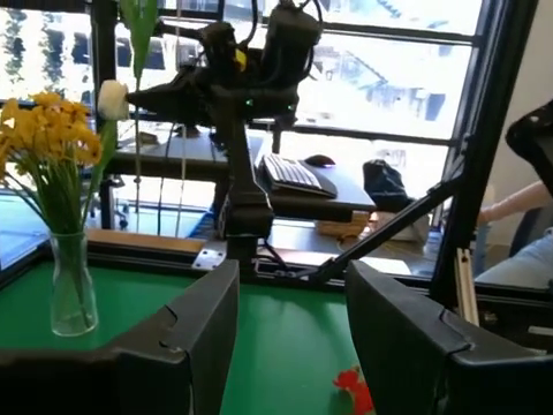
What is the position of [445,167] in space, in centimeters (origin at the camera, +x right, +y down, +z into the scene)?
(153.7, -36.1, 346.0)

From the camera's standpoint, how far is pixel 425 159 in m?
3.45

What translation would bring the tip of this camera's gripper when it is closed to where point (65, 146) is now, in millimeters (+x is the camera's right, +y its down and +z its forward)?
(-242, -88, 296)

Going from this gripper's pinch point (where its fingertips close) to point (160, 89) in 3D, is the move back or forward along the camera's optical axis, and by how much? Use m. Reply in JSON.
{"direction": "forward", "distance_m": 0.300}

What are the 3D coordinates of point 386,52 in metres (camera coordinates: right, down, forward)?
(0.937, -1.323, 3.226)

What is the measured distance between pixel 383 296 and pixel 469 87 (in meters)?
3.64

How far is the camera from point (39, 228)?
2790 millimetres

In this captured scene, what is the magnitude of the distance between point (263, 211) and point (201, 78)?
0.842ft

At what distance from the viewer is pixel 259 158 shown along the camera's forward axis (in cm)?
119.7

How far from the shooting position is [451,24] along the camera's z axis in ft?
10.24

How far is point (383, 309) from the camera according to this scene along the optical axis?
0.08 m

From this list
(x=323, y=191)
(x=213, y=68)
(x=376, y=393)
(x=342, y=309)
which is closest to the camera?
(x=376, y=393)

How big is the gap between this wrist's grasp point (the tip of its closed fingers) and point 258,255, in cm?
58.3

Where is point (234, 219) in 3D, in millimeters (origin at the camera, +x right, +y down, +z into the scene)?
(-69, 20, 608)

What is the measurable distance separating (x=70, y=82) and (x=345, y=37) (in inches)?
92.66

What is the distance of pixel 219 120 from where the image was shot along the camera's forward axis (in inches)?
16.51

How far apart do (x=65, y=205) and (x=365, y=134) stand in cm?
322.2

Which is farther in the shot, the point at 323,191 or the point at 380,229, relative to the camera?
the point at 323,191

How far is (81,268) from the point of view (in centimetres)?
47.3

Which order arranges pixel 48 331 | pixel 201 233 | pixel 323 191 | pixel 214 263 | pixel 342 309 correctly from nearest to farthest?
pixel 48 331 < pixel 342 309 < pixel 214 263 < pixel 323 191 < pixel 201 233

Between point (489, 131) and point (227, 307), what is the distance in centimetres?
60.0

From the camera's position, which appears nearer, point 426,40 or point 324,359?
point 324,359

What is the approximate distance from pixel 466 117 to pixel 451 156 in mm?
355

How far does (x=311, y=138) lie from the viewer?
343.0 cm

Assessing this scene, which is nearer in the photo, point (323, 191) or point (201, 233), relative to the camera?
point (323, 191)

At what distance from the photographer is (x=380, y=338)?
81 millimetres

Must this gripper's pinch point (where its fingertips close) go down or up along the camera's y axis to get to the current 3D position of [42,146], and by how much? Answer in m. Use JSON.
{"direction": "up", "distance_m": 0.087}
